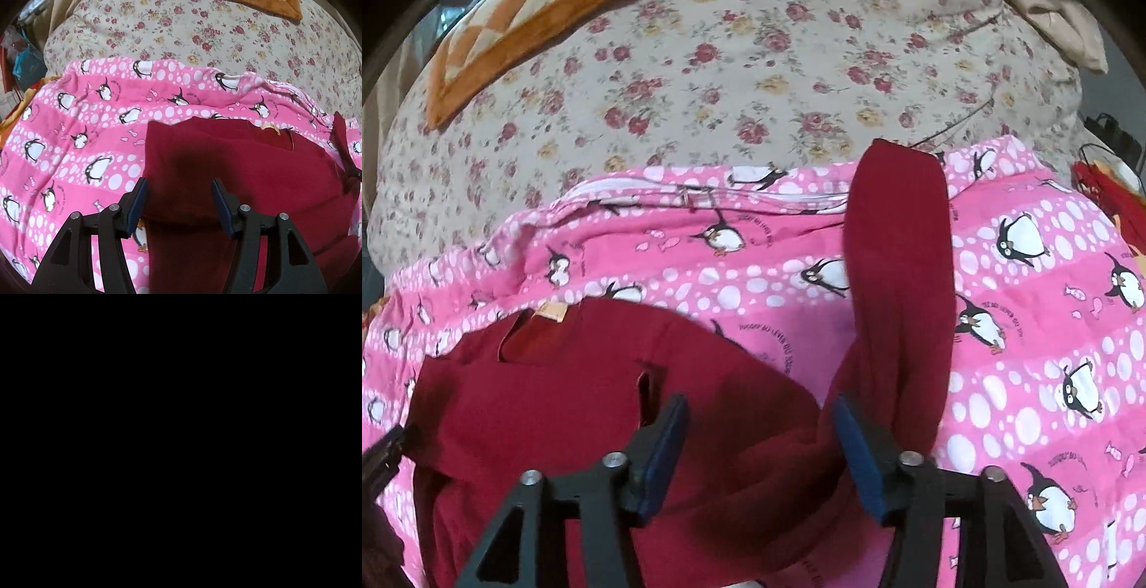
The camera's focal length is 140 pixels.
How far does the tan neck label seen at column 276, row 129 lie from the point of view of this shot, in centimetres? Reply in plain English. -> The camera's distance to the tan neck label seen at column 276, row 129 comes out to 24.0 centimeters.
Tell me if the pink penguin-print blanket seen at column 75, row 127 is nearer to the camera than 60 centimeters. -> Yes.
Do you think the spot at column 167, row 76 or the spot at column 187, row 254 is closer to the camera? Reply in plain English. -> When the spot at column 167, row 76 and the spot at column 187, row 254 are compared by distance to the camera, the closer is the spot at column 187, row 254.
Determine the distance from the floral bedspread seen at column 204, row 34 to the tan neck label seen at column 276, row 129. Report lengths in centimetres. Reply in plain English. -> A string stretched from the floral bedspread seen at column 204, row 34 to the tan neck label seen at column 276, row 129 would measure 27.1 centimeters.
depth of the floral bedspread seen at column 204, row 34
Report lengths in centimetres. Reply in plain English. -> Seen from the camera, the floral bedspread seen at column 204, row 34 lies at a depth of 24.2 centimeters.
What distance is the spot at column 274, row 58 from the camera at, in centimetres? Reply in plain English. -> The spot at column 274, row 58 lies at roughly 23.8 centimeters from the camera.
